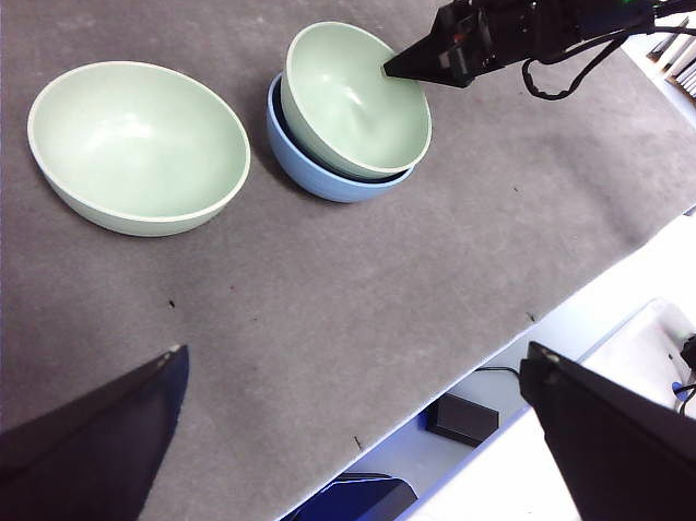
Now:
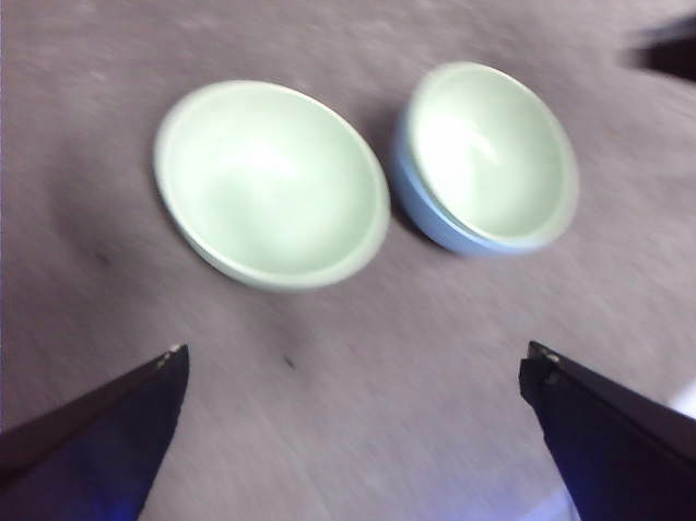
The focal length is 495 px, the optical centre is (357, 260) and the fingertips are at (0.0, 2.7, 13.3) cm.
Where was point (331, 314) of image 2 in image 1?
[212, 261]
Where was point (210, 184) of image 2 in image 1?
[86, 153]
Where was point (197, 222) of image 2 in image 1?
[75, 186]
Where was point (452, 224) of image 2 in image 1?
[329, 173]
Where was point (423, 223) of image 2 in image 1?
[301, 177]
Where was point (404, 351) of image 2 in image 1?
[286, 289]
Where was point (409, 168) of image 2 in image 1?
[283, 128]
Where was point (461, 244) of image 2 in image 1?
[338, 190]
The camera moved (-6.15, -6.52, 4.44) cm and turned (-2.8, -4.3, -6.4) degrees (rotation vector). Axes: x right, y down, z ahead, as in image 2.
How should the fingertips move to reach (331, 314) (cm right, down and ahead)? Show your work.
Same point in image 1: (212, 261)
Lens distortion: small
Without the rotation = (212, 261) rotated by (2.8, 4.3, 6.4) degrees = (253, 223)
Parallax in y = 223 − 314 = -91 px
Pixels from centre = 223 − 260 = -37 px
Depth = (focal length × move down − pixels from centre × move ahead) ÷ parallax = (495 × (-6.52) − (-37) × 4.44) ÷ (-91) = (-3227.4 − (-164.28)) ÷ (-91) = -3063.12 ÷ (-91) = 33.7 cm
Right of the camera = (x − centre x) × depth ÷ focal length = (331 − 357) × 33.7 ÷ 495 = -1.8 cm
Down from the camera = (y − centre y) × depth ÷ focal length = (314 − 260) × 33.7 ÷ 495 = 3.7 cm
Offset = (right, down, depth) − fingertips = (-1.8, 3.7, 33.7) − (0.0, 2.7, 13.3) = (-1.8, 1.0, 20.4) cm
If I closed now, would that point be between the fingertips? no
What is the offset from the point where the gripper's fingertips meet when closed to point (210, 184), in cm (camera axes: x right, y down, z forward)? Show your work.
Same point in image 1: (86, 153)
Lens distortion: small
Without the rotation = (86, 153) rotated by (2.8, 4.3, 6.4) degrees = (144, 105)
Parallax in y = 105 − 184 = -79 px
Pixels from centre = 105 − 260 = -155 px
Depth = (focal length × move down − pixels from centre × move ahead) ÷ parallax = (495 × (-6.52) − (-155) × 4.44) ÷ (-79) = (-3227.4 − (-688.2)) ÷ (-79) = -2539.2 ÷ (-79) = 32.1 cm
Right of the camera = (x − centre x) × depth ÷ focal length = (210 − 357) × 32.1 ÷ 495 = -9.5 cm
Down from the camera = (y − centre y) × depth ÷ focal length = (184 − 260) × 32.1 ÷ 495 = -4.9 cm
Offset = (right, down, depth) − fingertips = (-9.5, -4.9, 32.1) − (0.0, 2.7, 13.3) = (-9.5, -7.6, 18.8) cm
If I closed now, would that point be between the fingertips? no
